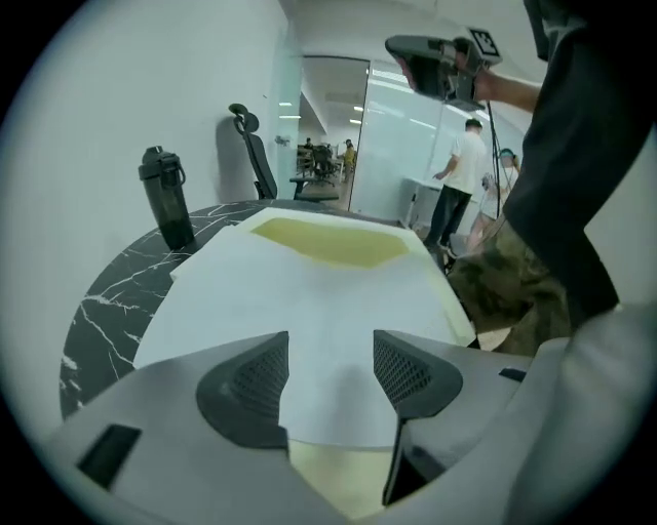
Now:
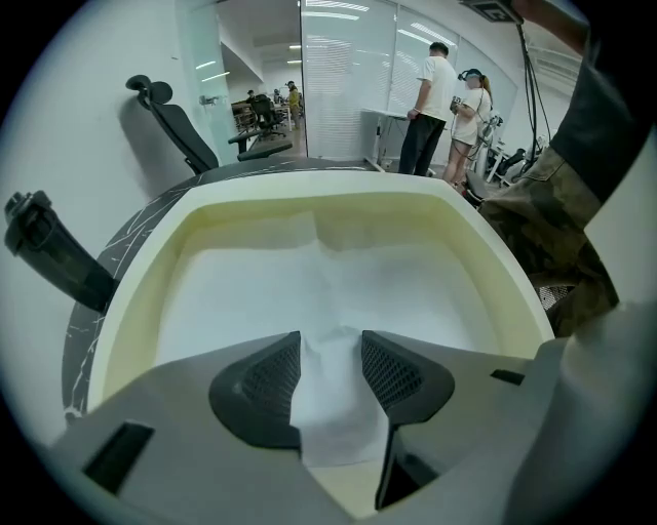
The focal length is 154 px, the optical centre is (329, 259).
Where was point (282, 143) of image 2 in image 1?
[331, 193]
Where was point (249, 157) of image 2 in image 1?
[303, 198]
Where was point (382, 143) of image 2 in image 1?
[416, 209]
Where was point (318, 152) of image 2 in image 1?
[359, 207]
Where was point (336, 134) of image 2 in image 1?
[377, 195]
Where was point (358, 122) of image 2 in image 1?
[398, 187]
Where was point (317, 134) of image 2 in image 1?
[361, 192]
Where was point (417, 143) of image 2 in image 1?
[445, 212]
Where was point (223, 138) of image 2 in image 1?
[284, 176]
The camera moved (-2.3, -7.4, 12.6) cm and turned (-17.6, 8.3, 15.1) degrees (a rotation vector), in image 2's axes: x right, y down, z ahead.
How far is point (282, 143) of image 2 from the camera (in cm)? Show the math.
In image 1: (331, 193)
Lens distortion: too large to triangulate
Estimated depth ≈ 62.5 cm
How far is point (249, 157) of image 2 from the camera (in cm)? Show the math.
In image 1: (303, 198)
Lens distortion: too large to triangulate
Estimated depth ≈ 56.9 cm
